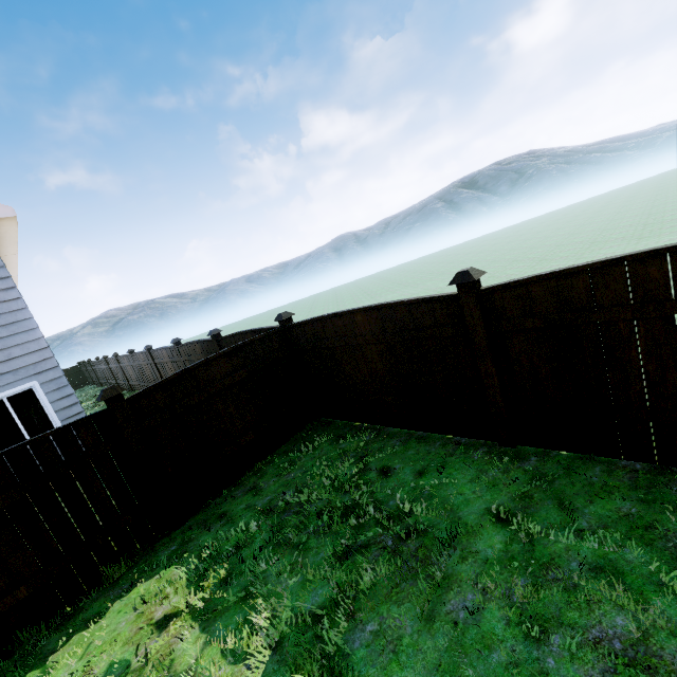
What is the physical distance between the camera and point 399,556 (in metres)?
3.24

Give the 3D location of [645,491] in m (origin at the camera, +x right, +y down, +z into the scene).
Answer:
(2.76, 1.37, 3.04)

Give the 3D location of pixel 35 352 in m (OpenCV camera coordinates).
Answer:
(-7.13, 0.34, 7.97)

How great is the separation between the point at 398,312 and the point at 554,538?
287 centimetres

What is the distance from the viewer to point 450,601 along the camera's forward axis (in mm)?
2709

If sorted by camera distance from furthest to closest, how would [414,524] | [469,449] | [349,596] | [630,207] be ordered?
1. [630,207]
2. [469,449]
3. [414,524]
4. [349,596]

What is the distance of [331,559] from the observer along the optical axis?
3.43m

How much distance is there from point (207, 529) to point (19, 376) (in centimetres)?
658

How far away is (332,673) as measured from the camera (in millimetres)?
2402

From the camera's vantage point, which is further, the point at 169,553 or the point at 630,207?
the point at 630,207

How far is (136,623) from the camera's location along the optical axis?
3447 millimetres

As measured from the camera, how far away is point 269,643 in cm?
287

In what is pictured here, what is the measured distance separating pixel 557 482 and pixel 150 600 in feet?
15.0

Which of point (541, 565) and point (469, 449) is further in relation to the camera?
point (469, 449)

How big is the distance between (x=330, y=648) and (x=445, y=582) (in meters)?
1.06

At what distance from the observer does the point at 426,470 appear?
4293mm

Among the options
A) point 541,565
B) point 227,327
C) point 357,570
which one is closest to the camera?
point 541,565

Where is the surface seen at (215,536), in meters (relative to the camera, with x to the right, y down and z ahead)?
(-1.62, 2.60, 4.44)

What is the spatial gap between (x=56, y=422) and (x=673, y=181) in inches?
1835

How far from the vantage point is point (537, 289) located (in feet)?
11.0

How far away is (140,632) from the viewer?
342cm

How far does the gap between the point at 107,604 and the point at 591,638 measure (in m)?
4.81

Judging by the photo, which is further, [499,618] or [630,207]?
[630,207]
